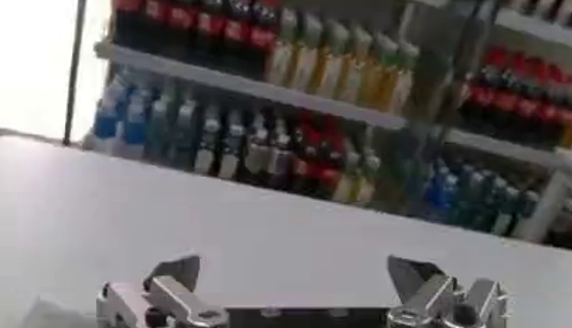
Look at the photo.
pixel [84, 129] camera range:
192.2 centimetres
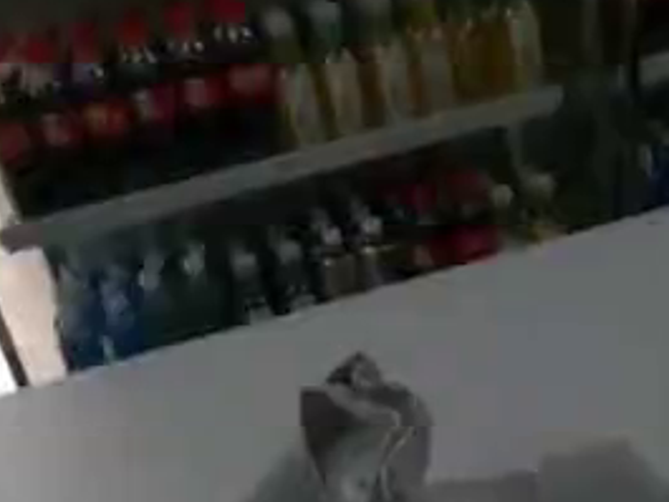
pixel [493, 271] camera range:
55.7 centimetres
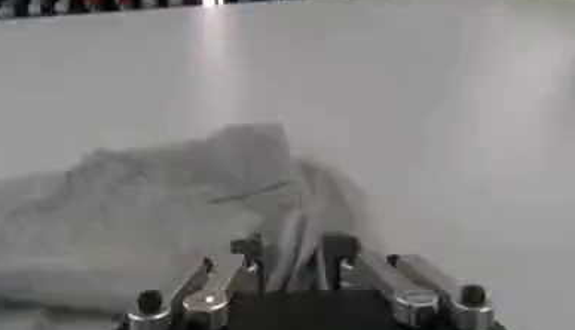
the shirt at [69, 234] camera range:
25.5 centimetres
